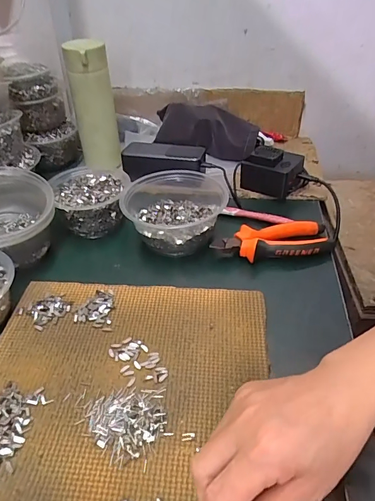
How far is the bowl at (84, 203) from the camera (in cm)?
54.7
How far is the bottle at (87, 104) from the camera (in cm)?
62.7
